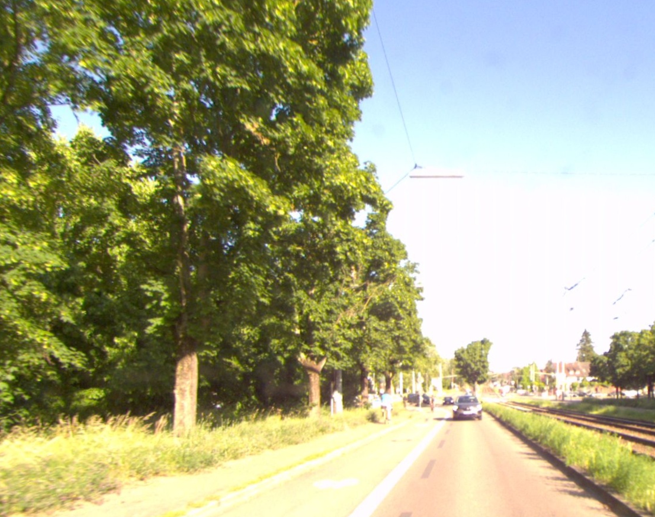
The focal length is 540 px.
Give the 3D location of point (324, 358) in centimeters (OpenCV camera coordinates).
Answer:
(-8, 455, 2552)

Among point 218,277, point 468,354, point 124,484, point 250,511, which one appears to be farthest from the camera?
point 468,354

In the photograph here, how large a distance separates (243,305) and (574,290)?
1709cm

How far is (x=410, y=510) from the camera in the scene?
23.8 ft

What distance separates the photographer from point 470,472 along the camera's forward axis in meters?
10.3

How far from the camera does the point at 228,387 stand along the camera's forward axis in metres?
30.1

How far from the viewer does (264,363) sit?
3125 cm

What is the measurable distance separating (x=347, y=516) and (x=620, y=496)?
3.84 metres

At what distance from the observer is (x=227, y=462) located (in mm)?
12086

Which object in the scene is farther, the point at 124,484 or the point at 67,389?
the point at 67,389

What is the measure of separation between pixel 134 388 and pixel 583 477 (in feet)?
57.2

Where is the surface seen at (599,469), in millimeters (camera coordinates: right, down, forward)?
(4260, 3230, 7439)

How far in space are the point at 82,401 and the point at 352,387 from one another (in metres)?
28.1

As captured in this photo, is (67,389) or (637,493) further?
(67,389)

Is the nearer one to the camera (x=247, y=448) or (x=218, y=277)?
(x=247, y=448)

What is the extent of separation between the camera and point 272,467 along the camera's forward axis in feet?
39.4

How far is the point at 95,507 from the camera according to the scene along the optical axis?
816 centimetres

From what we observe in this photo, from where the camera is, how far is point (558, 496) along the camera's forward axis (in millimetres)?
7365

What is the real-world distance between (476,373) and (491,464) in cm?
5856

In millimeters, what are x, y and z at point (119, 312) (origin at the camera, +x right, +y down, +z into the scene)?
(-8010, 2400, 24609)

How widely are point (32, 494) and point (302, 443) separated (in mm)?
9567

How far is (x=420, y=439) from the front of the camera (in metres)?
19.5

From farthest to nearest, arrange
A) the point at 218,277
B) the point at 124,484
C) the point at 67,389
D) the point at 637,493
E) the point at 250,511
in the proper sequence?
the point at 67,389 > the point at 218,277 > the point at 124,484 > the point at 250,511 > the point at 637,493
